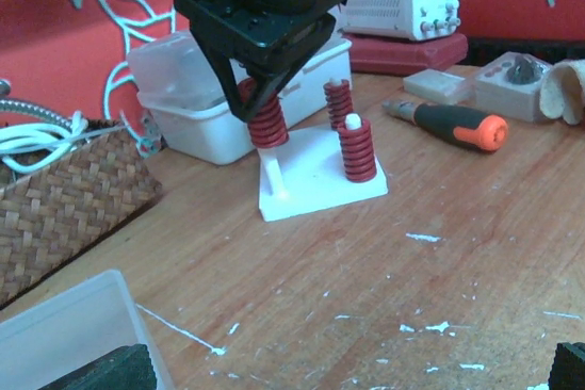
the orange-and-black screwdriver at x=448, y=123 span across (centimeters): 3.6
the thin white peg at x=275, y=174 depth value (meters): 0.377
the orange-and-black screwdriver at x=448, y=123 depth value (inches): 17.0
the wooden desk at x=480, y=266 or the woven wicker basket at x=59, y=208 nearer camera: wooden desk
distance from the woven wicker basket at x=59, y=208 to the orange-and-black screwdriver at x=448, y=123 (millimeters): 375
